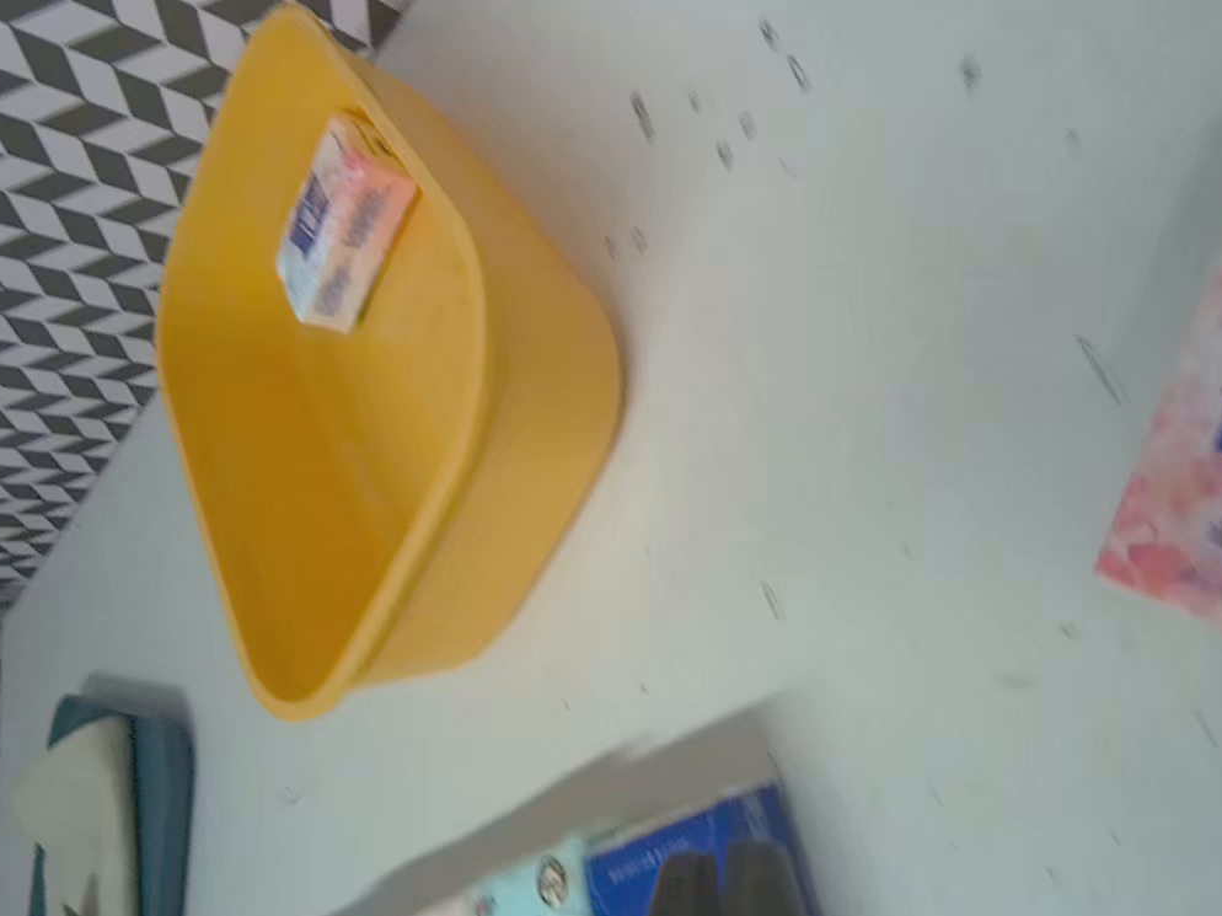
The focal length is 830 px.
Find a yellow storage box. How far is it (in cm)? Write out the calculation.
Pixel: (392, 453)
Endpoints: (281, 9), (473, 655)
Size in pixels = sqrt((473 - 281)^2 + (655 - 9)^2) = 674 px
Real size ≈ 23.8 cm
Distance from the camera = focal length * real size / size in pixels = 830 * 23.8 / 674 = 29.3 cm
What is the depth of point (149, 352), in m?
0.564
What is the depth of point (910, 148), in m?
0.205
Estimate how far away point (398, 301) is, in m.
0.334
